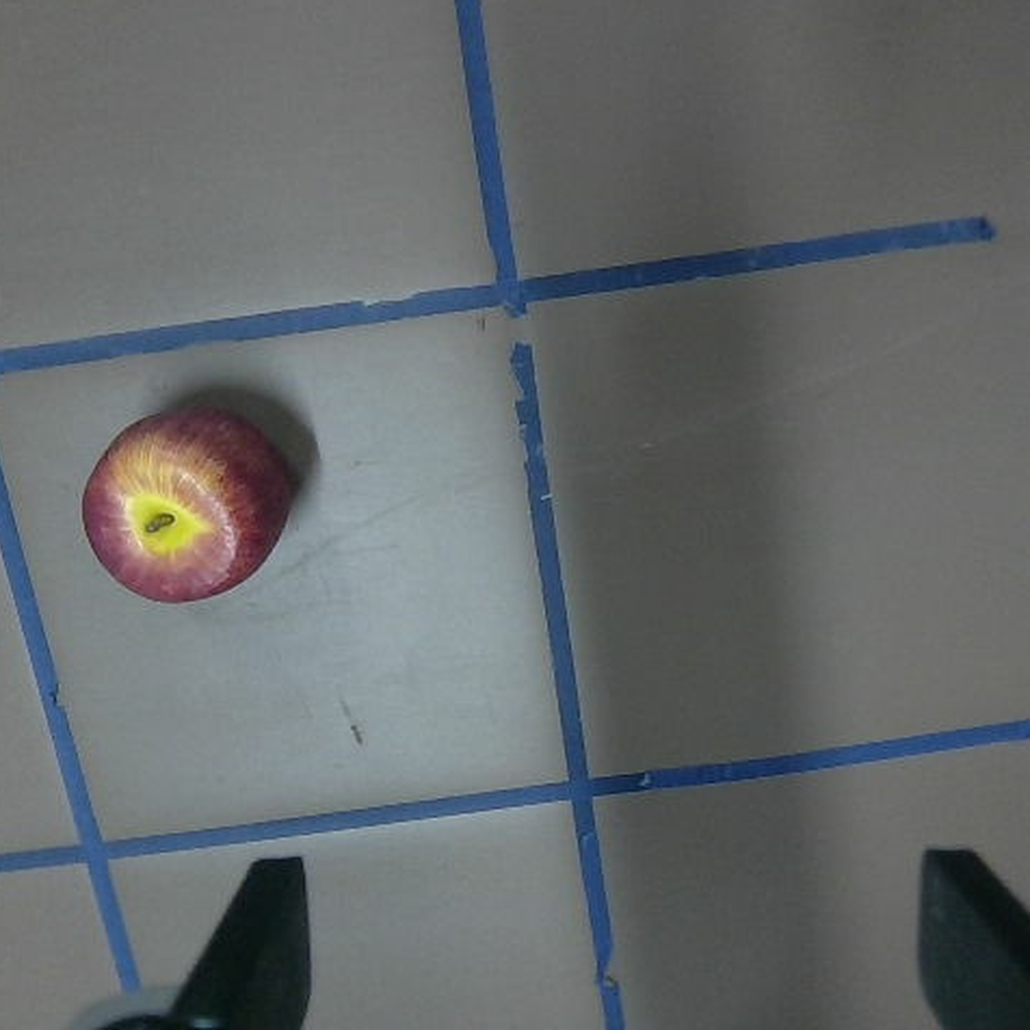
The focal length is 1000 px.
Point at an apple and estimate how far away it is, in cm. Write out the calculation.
Position in the image: (189, 490)
Edges: (113, 576), (258, 430)
Apparent size = sqrt((258 - 113)**2 + (576 - 430)**2) = 206 px
Actual size ~ 8.3 cm
Depth = focal length * actual size / apparent size = 1000 * 8.3 / 206 = 40.3 cm
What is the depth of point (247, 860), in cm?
49.7
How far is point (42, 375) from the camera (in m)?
0.43
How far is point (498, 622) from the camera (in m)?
0.47
